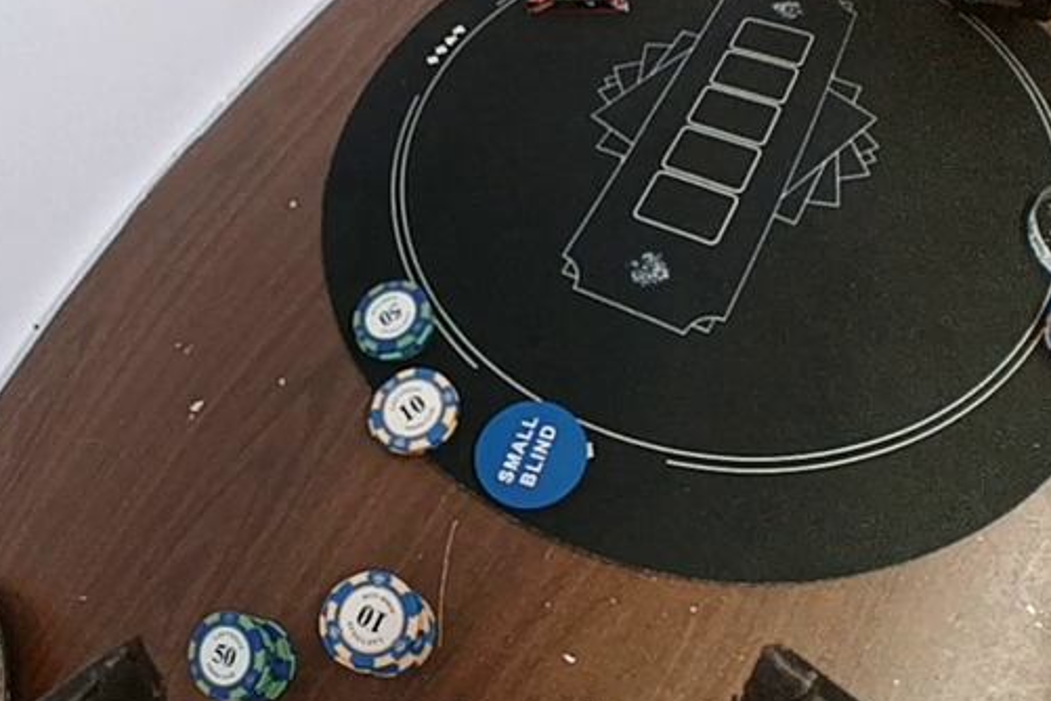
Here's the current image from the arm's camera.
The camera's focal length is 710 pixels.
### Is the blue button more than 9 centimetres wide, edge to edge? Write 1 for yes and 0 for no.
0

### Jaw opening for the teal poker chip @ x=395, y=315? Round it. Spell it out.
Four centimetres

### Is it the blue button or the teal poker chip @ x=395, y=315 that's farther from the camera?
The teal poker chip

